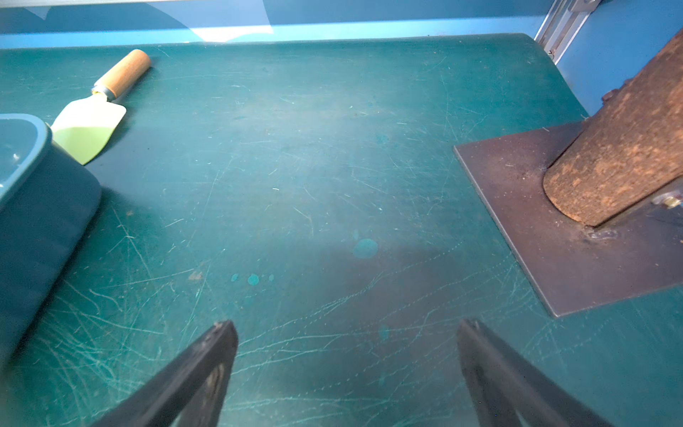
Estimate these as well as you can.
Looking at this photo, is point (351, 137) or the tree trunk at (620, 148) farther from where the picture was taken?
point (351, 137)
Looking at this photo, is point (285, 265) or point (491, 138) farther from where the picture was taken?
point (491, 138)
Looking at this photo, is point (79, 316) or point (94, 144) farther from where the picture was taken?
point (94, 144)
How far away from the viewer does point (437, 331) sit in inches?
about 6.2 inches
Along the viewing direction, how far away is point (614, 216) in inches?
about 7.1 inches
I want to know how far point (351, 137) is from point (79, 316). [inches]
about 10.1 inches
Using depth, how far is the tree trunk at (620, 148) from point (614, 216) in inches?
about 2.3 inches
